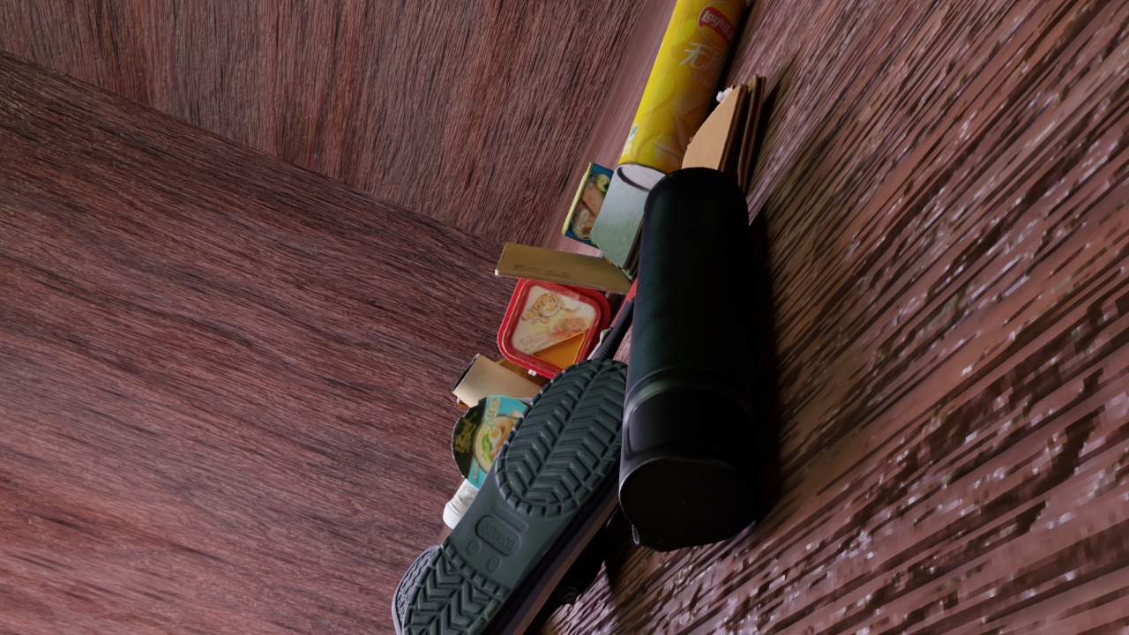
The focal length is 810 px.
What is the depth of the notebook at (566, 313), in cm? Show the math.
Edges: (553, 250), (553, 377)
True size parallel to the image plane ≈ 18.0 cm
Apparent size = 377 - 250 = 127 px
Depth = focal length * true size / apparent size = 810 * 18.0 / 127 = 114.8 cm
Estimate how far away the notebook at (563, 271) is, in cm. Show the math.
Edges: (498, 262), (631, 283)
True size parallel to the image plane ≈ 15.5 cm
Apparent size = sqrt((631 - 498)^2 + (283 - 262)^2) = 135 px
Depth = focal length * true size / apparent size = 810 * 15.5 / 135 = 93.0 cm
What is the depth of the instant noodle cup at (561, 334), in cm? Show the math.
Edges: (507, 307), (598, 342)
True size parallel to the image plane ≈ 11.7 cm
Apparent size = sqrt((598 - 507)^2 + (342 - 307)^2) = 97 px
Depth = focal length * true size / apparent size = 810 * 11.7 / 97 = 97.7 cm
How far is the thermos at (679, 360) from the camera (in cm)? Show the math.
Edges: (684, 168), (688, 546)
True size parallel to the image plane ≈ 20.7 cm
Apparent size = sqrt((688 - 684)^2 + (546 - 168)^2) = 378 px
Depth = focal length * true size / apparent size = 810 * 20.7 / 378 = 44.4 cm
